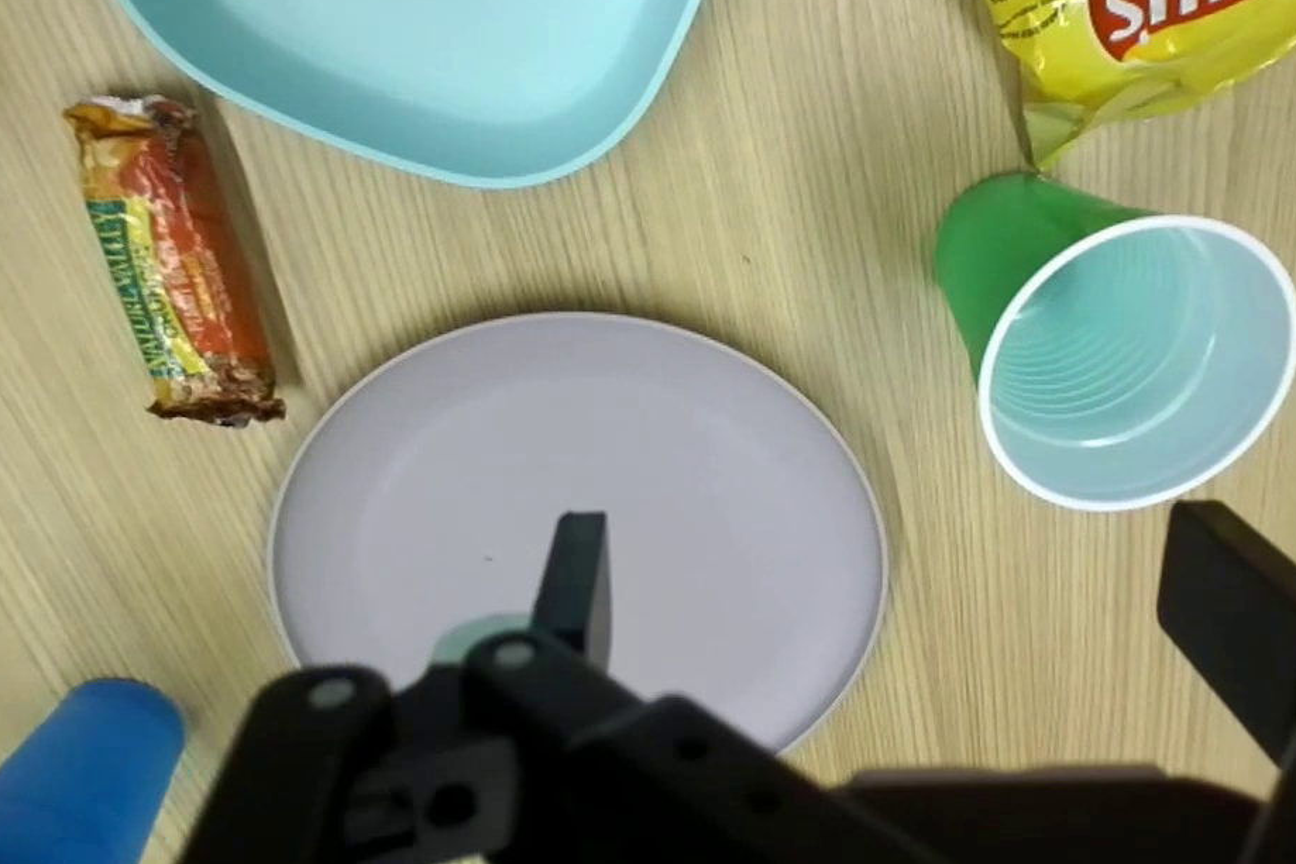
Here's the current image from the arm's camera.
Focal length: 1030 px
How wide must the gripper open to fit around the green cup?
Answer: 10 centimeters.
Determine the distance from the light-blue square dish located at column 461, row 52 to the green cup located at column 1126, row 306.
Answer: 25 centimeters.
